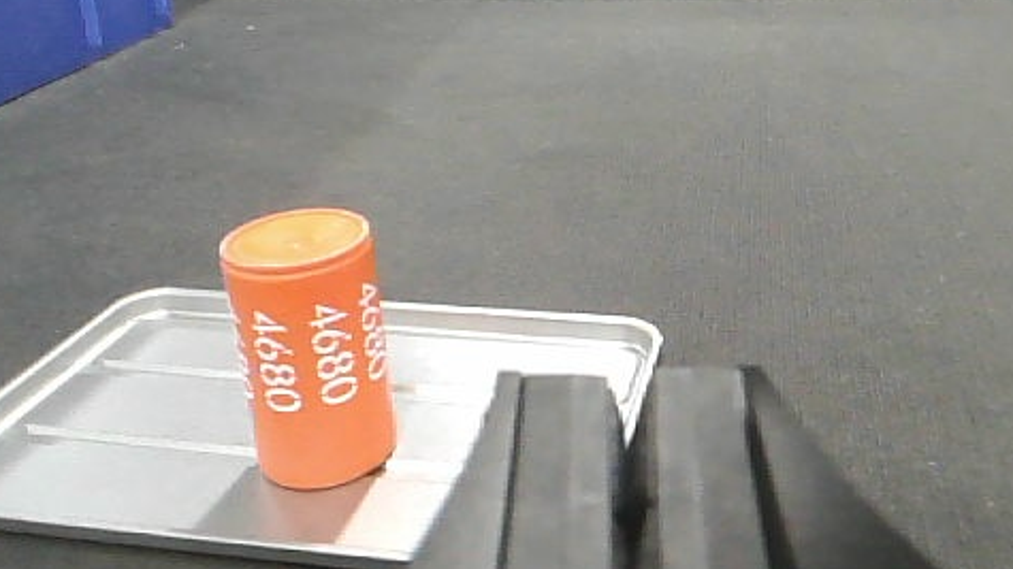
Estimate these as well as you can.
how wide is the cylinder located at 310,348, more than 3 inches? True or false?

false

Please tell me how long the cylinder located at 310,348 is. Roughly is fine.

4 inches

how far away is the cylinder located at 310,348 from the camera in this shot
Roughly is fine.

13 inches

